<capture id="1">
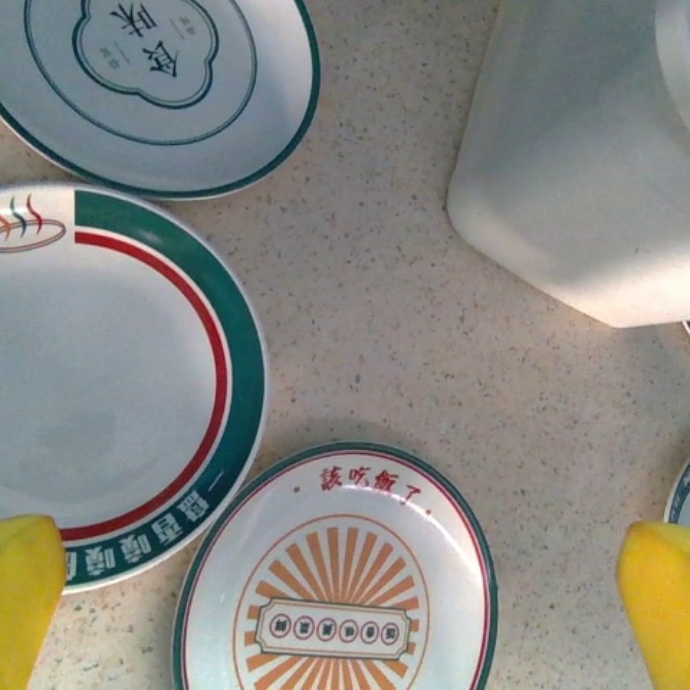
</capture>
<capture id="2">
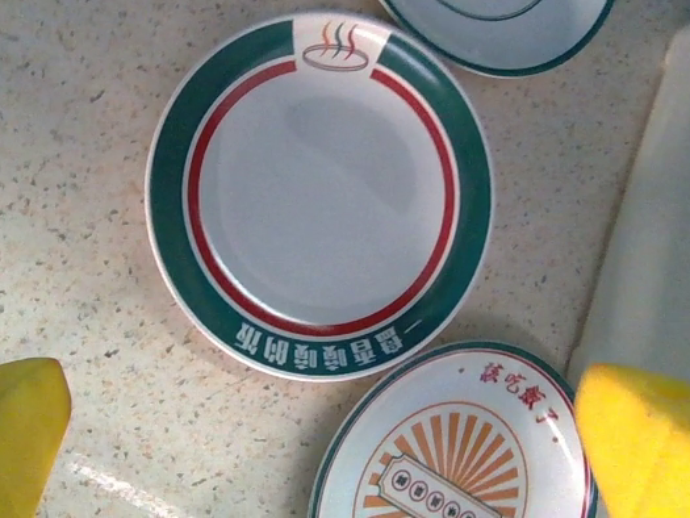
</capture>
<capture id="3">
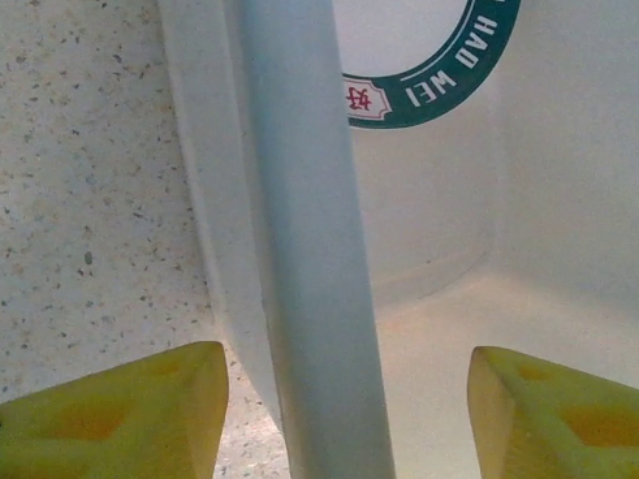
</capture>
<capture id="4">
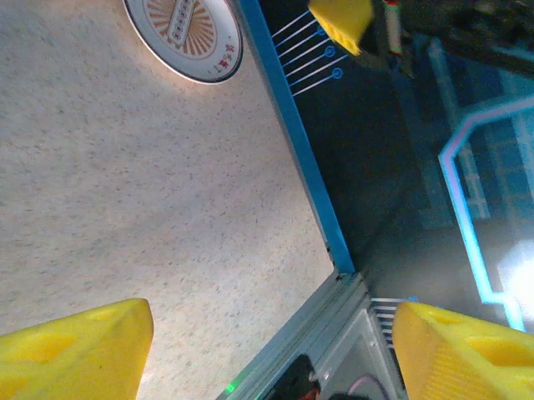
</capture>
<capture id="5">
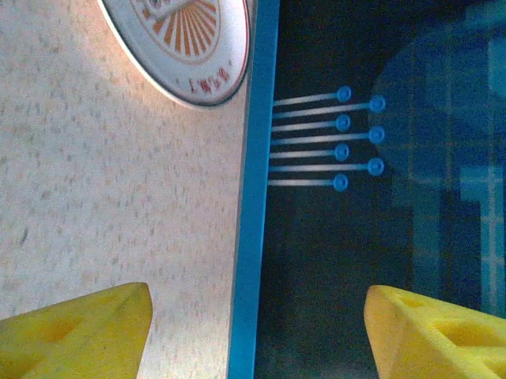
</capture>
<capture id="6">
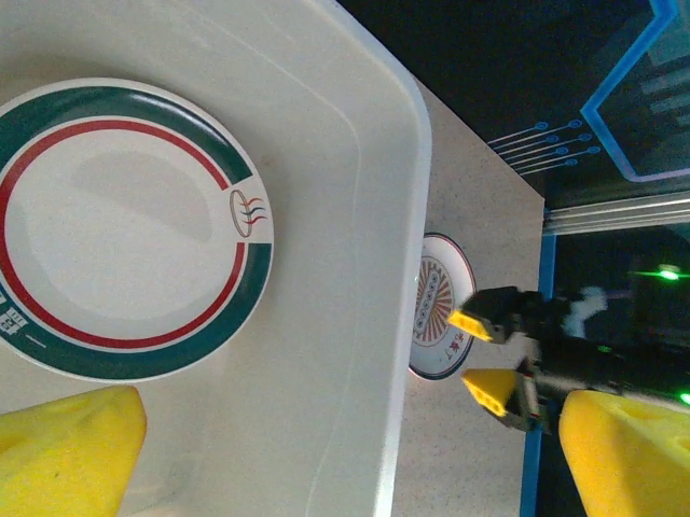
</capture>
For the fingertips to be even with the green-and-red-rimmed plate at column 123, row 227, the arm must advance 0.17 m.
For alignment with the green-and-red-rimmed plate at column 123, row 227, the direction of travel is left.
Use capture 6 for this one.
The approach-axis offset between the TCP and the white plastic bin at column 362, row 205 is 0.19 m.
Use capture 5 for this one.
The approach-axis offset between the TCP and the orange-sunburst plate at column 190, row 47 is 0.22 m.
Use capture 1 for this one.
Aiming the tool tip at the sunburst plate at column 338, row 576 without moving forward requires 0.00 m right and 0.17 m down.
